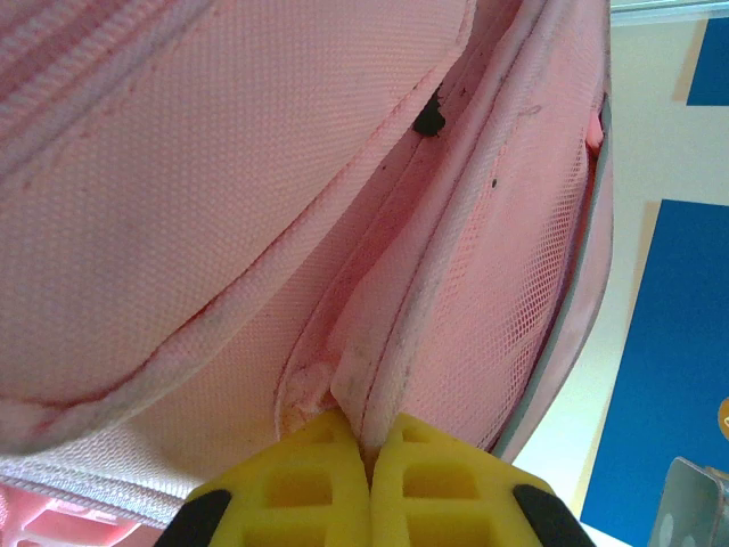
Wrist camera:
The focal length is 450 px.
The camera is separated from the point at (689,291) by 51.8 cm.
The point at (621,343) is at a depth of 55.5 cm.
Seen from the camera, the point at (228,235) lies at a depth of 6.7 cm.
